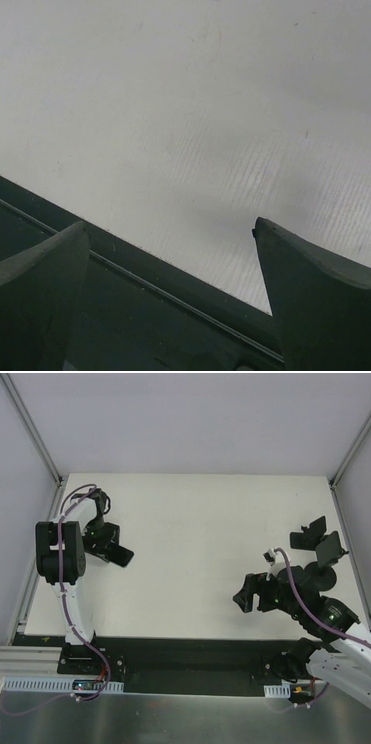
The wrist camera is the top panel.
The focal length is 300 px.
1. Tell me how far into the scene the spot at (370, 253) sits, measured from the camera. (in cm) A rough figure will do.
25 cm
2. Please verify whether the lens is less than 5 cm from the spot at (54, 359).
no
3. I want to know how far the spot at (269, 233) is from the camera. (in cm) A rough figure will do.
13 cm
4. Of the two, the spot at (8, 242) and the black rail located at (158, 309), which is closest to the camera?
the black rail located at (158, 309)
